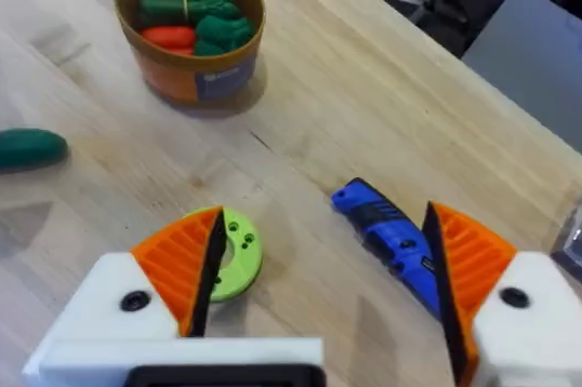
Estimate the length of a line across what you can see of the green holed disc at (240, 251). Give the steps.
Physical size ≈ 7.6 cm
Edge pixels: (234, 296), (245, 216)
Apparent size = √((245 - 234)² + (296 - 216)²) = 81 px
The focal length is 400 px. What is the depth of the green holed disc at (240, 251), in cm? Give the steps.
Distance = focal length · physical size / apparent size = 400 · 7.6 / 81 = 37.5 cm
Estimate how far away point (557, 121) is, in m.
1.42
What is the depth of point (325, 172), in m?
0.45
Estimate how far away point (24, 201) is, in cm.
36.6
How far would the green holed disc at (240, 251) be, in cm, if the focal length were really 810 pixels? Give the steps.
Distance = focal length · physical size / apparent size = 810 · 7.6 / 81 = 76.0 cm
